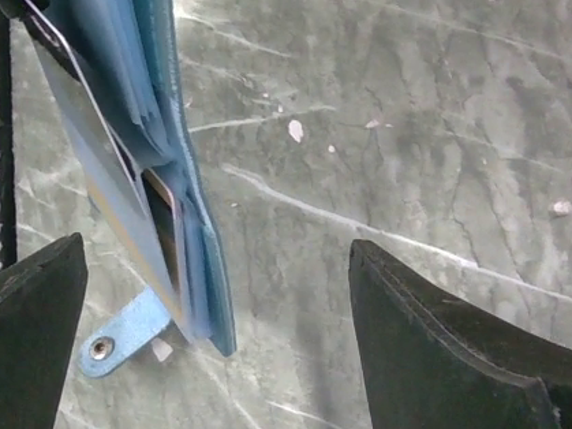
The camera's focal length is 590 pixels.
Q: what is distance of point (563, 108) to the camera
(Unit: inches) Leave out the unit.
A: 8.0
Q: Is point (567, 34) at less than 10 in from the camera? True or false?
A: True
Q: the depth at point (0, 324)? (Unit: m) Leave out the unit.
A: 0.094
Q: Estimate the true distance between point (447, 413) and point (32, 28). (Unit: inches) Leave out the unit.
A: 5.3
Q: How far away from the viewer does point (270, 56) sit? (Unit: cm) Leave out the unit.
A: 22.7
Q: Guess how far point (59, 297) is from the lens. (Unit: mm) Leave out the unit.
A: 125
